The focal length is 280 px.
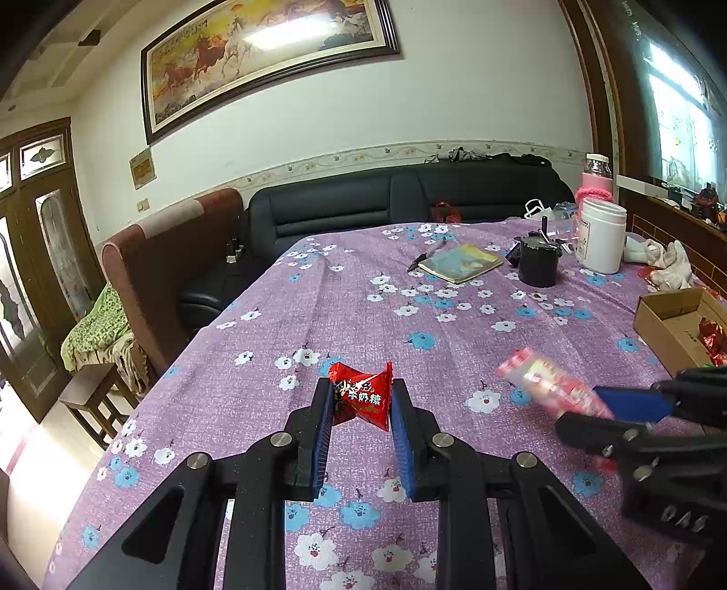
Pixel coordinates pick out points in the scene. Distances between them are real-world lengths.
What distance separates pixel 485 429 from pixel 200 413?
0.233 m

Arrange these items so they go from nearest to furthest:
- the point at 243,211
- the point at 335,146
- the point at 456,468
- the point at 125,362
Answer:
the point at 456,468 → the point at 125,362 → the point at 335,146 → the point at 243,211

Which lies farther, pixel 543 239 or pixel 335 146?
pixel 335 146

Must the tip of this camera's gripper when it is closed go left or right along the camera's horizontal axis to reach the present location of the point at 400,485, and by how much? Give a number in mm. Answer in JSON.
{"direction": "right", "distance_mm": 25}

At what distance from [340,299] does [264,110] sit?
164.7 cm

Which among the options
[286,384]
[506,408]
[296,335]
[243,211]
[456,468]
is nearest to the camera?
[456,468]

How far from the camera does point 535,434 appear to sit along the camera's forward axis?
15.2 cm

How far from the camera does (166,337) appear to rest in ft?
3.454

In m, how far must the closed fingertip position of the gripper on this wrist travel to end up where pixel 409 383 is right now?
0.098

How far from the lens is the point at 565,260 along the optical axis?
35.3cm

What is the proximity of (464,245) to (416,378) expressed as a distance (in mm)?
295

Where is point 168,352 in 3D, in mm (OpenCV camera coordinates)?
(-885, 184, 1068)

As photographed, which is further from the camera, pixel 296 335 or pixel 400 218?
pixel 400 218

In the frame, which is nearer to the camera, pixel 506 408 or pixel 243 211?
pixel 506 408

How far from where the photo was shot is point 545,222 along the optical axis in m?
0.294

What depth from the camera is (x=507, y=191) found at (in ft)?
3.909

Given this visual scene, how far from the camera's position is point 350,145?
1.393m

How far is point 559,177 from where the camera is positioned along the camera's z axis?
1.107m

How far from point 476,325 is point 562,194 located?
1.455m

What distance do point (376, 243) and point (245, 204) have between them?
147.7 centimetres

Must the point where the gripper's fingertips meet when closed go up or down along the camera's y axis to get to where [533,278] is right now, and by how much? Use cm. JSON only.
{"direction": "up", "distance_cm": 8.0}

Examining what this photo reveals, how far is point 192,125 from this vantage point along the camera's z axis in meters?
1.346

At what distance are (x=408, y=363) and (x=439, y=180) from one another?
127.3 centimetres

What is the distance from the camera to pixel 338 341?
0.910 ft

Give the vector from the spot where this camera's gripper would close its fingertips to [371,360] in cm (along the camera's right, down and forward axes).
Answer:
(1.2, 0.7, 11.7)

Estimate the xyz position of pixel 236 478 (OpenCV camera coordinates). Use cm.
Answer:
(-3.5, 4.7, 6.4)

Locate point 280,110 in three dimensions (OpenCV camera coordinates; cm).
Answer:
(-47.4, -121.8, 130.3)
